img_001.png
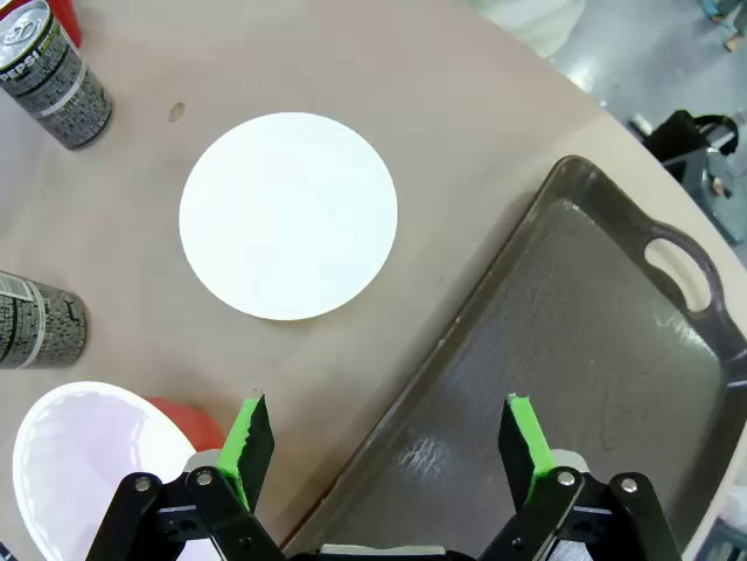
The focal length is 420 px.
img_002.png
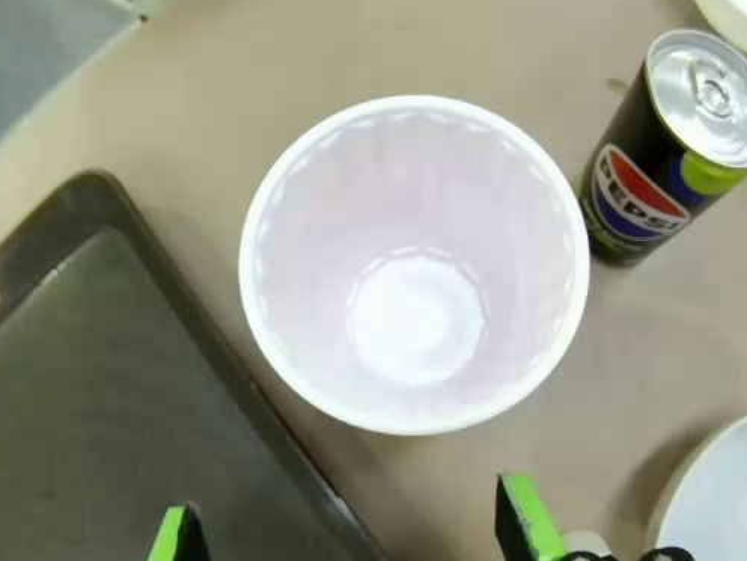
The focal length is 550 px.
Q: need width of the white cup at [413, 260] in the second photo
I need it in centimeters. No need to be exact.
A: About 10 cm
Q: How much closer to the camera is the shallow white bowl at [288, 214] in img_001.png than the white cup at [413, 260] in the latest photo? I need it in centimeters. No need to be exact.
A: 3 cm
